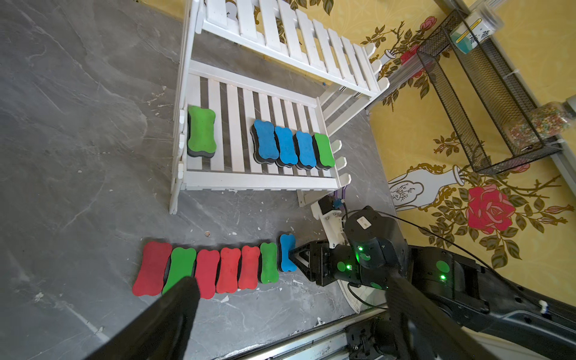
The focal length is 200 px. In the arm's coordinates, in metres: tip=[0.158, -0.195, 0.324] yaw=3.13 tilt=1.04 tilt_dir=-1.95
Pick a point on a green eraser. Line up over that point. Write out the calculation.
Green eraser: at (201, 116)
Spot straight below the gripper: (191, 284)
Offset right in the image ≈ -0.048 m (measured in the arm's xy plane; from this camera angle, the point appears right of the landing spot)
Offset up in the image ≈ 0.204 m
Image right, in the arm's axes = (cos(yaw), sin(yaw)) = (cos(3.13), sin(3.13)) = (-1.000, 0.012)
Image up, in the arm's axes = (-sin(yaw), cos(yaw)) = (-0.012, -1.000)
Move = offset right × image right + offset up × image up = -0.048 × (-1.000, 0.012) + 0.204 × (-0.012, -1.000) = (0.046, -0.205) m
New position = tip + move = (0.158, -0.195) + (0.046, -0.205) = (0.204, -0.400) m
Distance to move = √(0.046² + (-0.205)²) = 0.210 m
Lined up before moving (within 0.02 m)? 0.210 ≥ 0.02, so no
